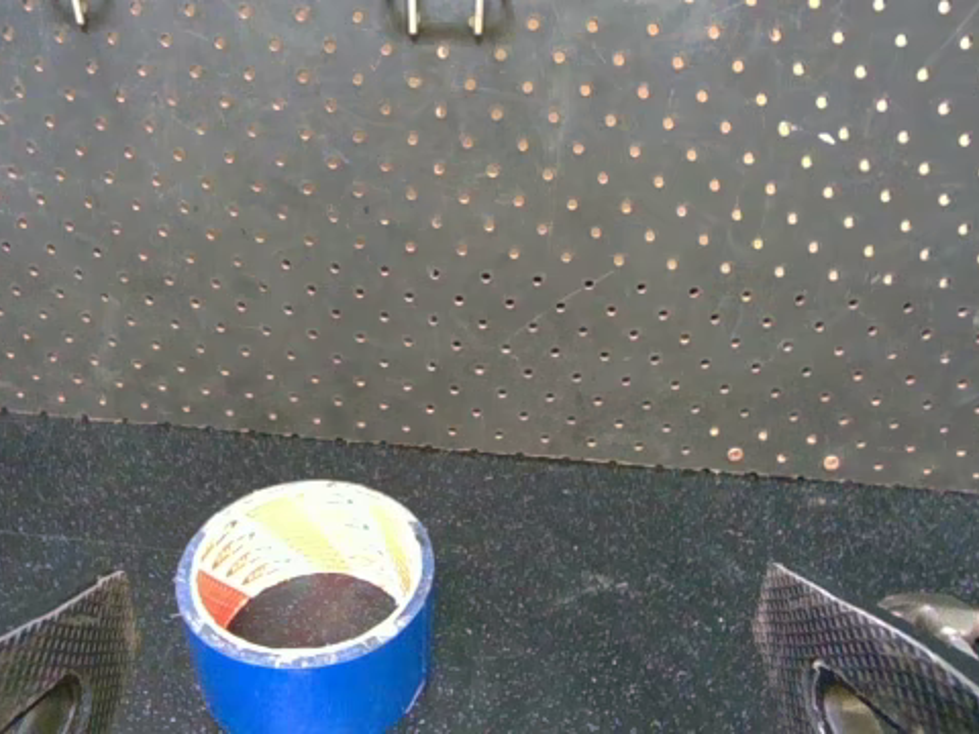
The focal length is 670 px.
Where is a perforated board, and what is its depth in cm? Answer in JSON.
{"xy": [676, 233], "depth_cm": 31.4}
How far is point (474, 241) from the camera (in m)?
0.33
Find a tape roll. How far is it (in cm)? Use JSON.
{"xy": [308, 529], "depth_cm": 27.7}
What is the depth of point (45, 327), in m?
0.38
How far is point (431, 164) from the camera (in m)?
0.31
